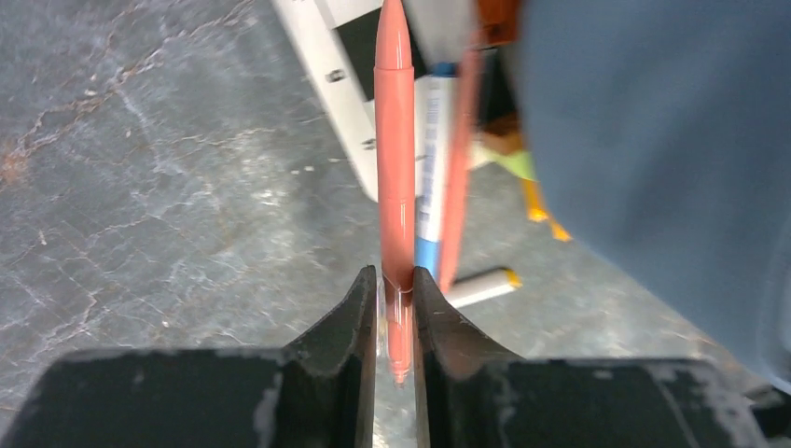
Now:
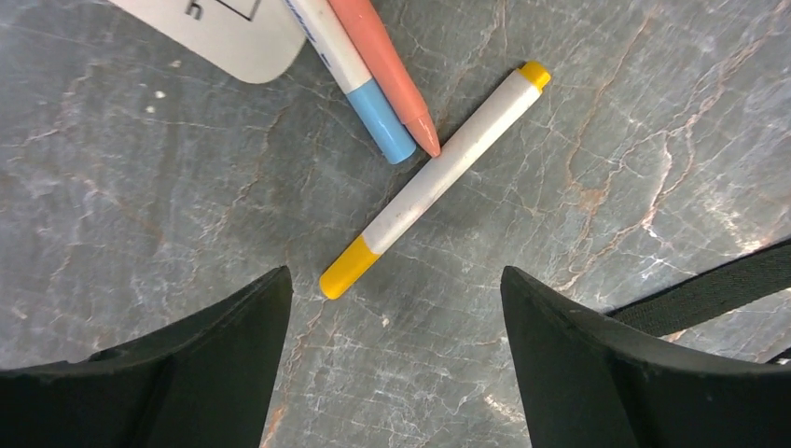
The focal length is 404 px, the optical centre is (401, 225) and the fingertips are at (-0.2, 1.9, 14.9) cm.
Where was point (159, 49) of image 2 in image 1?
[329, 147]
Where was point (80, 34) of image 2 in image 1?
[289, 109]
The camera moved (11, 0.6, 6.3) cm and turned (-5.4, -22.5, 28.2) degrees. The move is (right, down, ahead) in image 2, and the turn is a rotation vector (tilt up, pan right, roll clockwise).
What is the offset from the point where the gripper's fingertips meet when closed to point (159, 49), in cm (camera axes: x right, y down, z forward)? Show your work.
In image 1: (329, 147)
Lens distortion: small
Without the rotation = (329, 147) rotated by (5.4, 22.5, -28.2) degrees = (445, 114)
Parallax in x = 445 − 159 = 286 px
Pixels from centre = 445 − 401 = 44 px
Depth = (focal length × move right − pixels from centre × move ahead) ÷ parallax = (404 × 11 − 44 × 6.3) ÷ 286 = (4444 − 277.2) ÷ 286 = 4166.8 ÷ 286 = 14.6 cm
Right of the camera = (x − centre x) × depth ÷ focal length = (159 − 401) × 14.6 ÷ 404 = -8.7 cm
Down from the camera = (y − centre y) × depth ÷ focal length = (49 − 225) × 14.6 ÷ 404 = -6.4 cm
From the fingertips = (right, down, depth) − fingertips = (-8.7, -6.4, 14.6) − (-0.2, 1.9, 14.9) = (-8.5, -8.3, -0.3) cm
Between the fingers? no
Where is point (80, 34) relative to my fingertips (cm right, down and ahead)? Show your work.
In image 1: (289, 109)
Lens distortion: small
Without the rotation = (289, 109) rotated by (5.4, 22.5, -28.2) degrees = (394, 103)
Parallax in x = 394 − 80 = 314 px
Pixels from centre = 394 − 401 = -7 px
Depth = (focal length × move right − pixels from centre × move ahead) ÷ parallax = (404 × 11 − (-7) × 6.3) ÷ 314 = (4444 − (-44.1)) ÷ 314 = 4488.1 ÷ 314 = 14.3 cm
Right of the camera ≈ -11.5 cm
Down from the camera ≈ -6.9 cm
From the fingertips = (right, down, depth) − fingertips = (-11.5, -6.9, 14.3) − (-0.2, 1.9, 14.9) = (-11.3, -8.8, -0.6) cm
Between the fingers? no
